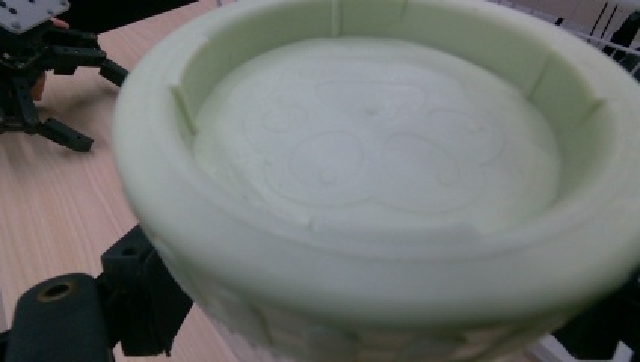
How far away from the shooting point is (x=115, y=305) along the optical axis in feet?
0.24

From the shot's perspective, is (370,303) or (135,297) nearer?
(370,303)

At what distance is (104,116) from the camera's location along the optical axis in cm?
36.5

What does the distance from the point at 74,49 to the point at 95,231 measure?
0.21m

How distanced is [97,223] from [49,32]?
203 mm

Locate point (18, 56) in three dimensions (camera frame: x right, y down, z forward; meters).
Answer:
(-0.269, -0.111, 0.293)

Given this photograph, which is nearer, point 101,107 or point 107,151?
point 107,151

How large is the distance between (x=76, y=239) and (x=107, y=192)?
4.8 centimetres

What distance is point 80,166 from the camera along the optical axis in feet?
1.04

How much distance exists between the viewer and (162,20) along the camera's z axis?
1.672 feet

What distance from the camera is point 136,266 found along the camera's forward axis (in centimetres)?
7.2

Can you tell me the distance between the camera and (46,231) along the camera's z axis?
27.2 cm

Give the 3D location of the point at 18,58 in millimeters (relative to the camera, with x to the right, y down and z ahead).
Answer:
(-270, -110, 294)

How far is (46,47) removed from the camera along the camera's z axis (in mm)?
315

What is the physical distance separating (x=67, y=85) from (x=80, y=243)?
25.0cm

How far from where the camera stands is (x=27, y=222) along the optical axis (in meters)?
0.28

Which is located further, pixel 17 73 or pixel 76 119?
pixel 76 119
